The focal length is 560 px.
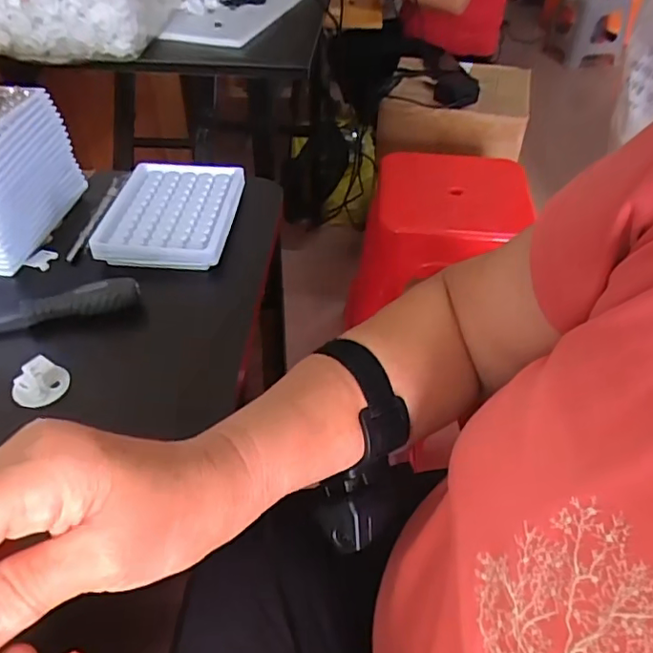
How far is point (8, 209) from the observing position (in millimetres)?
402

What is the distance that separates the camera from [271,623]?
48.7cm

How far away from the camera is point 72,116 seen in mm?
1073

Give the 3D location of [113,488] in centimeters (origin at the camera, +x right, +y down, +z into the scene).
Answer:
(-7.6, 5.8, 20.0)

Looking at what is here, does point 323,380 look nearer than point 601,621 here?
No

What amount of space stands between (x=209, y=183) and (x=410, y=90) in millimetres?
1072

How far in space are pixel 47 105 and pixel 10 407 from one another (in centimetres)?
25.8

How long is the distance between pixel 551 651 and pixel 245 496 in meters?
0.132

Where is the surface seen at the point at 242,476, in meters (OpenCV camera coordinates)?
(-0.037, 0.066, 0.245)

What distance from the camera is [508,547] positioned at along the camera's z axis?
0.232 metres

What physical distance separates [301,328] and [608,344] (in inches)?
56.41

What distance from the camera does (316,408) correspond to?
295 millimetres

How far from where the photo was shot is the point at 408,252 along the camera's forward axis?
1.028 meters

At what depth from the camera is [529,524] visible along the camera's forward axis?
227 mm

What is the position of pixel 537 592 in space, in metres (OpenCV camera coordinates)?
(0.081, 0.102, 0.216)

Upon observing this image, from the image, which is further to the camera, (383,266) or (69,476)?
(383,266)

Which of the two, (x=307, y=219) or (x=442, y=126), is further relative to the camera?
(x=307, y=219)

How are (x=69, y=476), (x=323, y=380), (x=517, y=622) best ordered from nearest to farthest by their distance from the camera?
(x=69, y=476), (x=517, y=622), (x=323, y=380)

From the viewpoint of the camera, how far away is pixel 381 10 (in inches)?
84.20

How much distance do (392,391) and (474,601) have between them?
4.84 inches

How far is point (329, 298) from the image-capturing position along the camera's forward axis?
1686mm

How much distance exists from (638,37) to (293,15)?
97.1 cm

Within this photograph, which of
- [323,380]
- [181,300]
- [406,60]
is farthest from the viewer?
[406,60]
